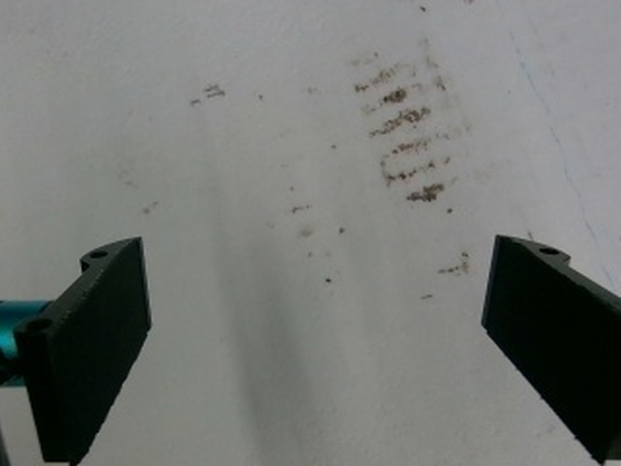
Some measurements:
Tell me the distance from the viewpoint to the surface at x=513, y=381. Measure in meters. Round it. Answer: around 0.18 meters
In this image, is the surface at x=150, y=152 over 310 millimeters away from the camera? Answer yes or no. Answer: no
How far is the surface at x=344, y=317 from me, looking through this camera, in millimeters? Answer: around 177 millimeters
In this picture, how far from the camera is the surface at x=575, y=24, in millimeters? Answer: around 200 millimeters
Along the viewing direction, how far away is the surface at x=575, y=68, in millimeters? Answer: around 198 millimeters
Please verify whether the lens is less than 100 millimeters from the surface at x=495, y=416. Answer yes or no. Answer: no
